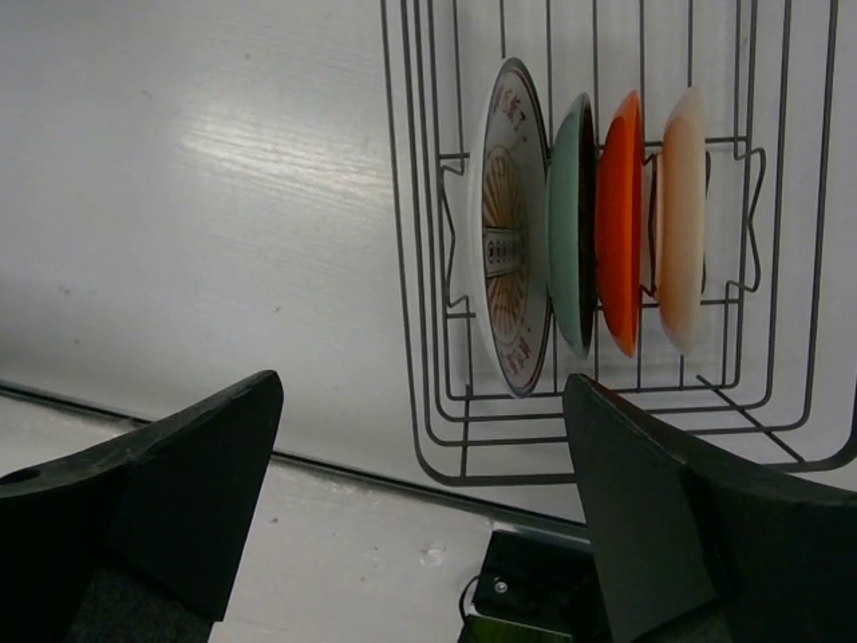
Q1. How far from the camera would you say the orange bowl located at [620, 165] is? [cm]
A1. 24.9

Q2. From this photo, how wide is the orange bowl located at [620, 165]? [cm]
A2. 2.2

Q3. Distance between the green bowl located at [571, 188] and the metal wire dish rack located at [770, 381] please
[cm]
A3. 25.2

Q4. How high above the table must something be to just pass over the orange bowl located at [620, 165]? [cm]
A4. 13.5

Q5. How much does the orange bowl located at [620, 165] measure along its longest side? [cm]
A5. 12.3

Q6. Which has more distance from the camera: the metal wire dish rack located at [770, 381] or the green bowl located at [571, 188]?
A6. metal wire dish rack

